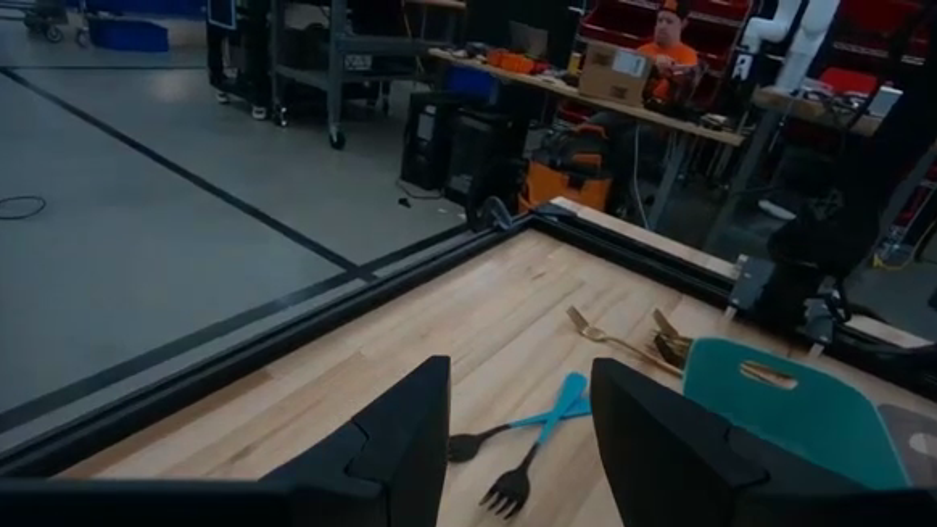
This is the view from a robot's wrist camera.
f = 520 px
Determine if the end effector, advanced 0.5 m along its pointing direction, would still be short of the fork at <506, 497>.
no
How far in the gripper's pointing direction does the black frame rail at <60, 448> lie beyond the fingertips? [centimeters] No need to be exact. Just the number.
18
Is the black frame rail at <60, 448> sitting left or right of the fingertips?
left
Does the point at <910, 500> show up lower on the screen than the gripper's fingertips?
yes
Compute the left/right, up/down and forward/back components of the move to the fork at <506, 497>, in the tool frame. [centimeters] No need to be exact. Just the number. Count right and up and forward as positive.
1, -21, 21
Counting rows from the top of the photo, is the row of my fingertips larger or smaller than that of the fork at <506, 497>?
smaller
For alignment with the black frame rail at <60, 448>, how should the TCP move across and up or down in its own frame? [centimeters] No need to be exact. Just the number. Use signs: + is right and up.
-28, -15
